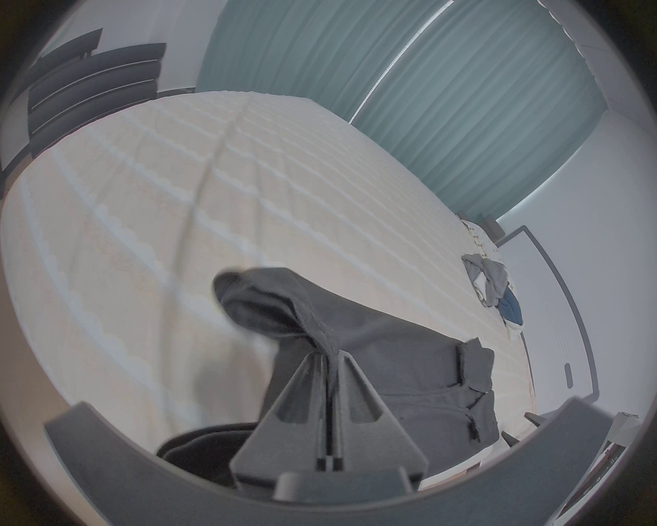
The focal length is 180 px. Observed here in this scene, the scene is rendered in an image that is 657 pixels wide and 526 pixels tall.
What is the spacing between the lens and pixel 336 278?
0.711 ft

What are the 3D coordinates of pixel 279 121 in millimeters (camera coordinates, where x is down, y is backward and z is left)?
(-400, -408, 135)

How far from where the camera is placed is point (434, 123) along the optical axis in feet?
3.317

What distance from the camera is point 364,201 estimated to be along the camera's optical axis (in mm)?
372

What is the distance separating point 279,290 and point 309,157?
1.127 ft

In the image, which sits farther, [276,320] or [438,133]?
[438,133]

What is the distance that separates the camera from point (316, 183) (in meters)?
0.310

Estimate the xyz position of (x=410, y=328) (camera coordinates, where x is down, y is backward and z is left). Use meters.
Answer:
(0.088, -0.218, -0.112)

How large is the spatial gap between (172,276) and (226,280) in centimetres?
4.8

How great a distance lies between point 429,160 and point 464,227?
0.624 m

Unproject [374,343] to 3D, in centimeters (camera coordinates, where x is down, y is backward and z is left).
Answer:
(8.7, -17.8, -5.1)

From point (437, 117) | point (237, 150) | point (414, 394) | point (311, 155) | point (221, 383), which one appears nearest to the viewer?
point (221, 383)

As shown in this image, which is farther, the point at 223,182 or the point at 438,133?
the point at 438,133

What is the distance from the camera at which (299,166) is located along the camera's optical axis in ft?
1.030

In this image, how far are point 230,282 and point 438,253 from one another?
53.4 centimetres

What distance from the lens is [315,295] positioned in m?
0.173

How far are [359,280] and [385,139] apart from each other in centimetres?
148.6

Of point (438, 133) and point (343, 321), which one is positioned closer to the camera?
point (343, 321)

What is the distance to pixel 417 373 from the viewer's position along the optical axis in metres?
0.187

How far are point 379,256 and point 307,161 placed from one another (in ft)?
0.806

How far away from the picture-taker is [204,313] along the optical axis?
0.401 ft

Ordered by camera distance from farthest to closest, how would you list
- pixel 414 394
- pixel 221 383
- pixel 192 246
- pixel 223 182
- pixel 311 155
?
1. pixel 311 155
2. pixel 223 182
3. pixel 414 394
4. pixel 192 246
5. pixel 221 383

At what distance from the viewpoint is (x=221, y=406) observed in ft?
0.307
